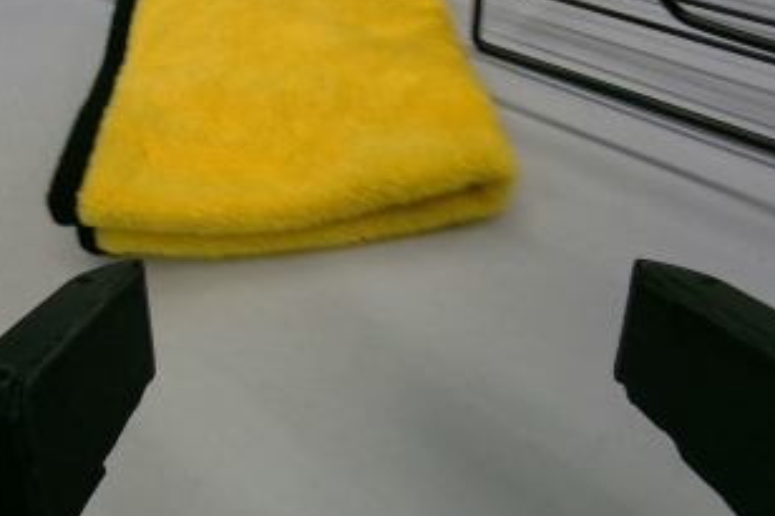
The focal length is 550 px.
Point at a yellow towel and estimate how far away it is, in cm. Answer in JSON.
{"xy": [288, 129], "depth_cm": 19.5}
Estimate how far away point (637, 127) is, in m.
0.201
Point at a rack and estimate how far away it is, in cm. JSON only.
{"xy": [713, 36], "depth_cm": 22.5}
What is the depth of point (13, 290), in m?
0.190
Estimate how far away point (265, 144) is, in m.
0.193
